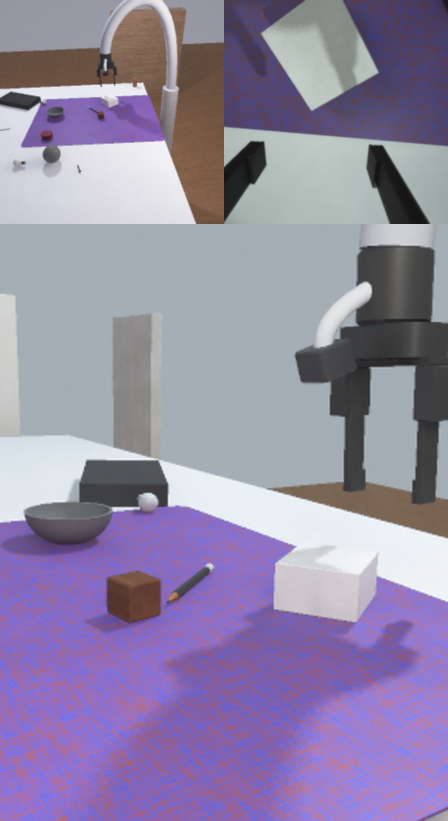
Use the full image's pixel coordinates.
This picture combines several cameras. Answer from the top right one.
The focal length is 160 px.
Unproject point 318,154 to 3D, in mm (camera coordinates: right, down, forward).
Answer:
(-20, 50, 194)

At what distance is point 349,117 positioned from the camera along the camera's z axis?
6.96 inches

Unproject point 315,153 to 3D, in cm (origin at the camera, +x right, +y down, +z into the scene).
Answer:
(-2.4, 4.9, 19.3)

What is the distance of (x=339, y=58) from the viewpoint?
124 mm

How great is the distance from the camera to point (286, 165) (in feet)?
0.654

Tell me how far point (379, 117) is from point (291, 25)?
0.392 ft

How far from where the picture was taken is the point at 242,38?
6.05 inches

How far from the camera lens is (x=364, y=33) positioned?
15.1 cm

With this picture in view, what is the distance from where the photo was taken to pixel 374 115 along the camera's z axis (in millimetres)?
176

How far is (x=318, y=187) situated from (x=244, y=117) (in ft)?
0.407

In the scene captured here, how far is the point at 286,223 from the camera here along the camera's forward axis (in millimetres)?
229

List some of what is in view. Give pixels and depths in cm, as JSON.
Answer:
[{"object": "block", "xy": [320, 50], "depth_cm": 12.2}]

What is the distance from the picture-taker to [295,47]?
0.400ft
